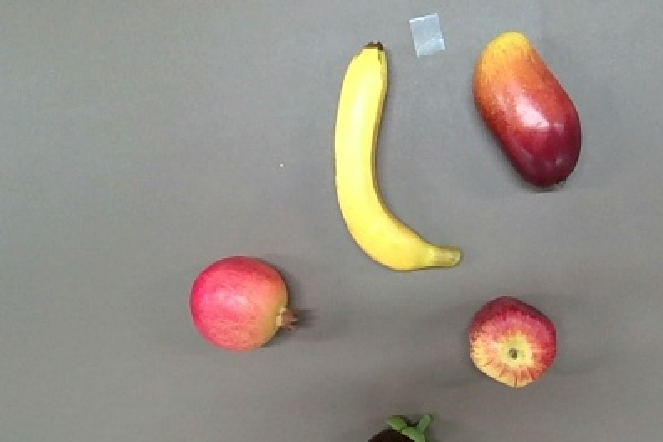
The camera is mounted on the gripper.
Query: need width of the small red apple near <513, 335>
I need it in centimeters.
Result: 7.0 centimetres
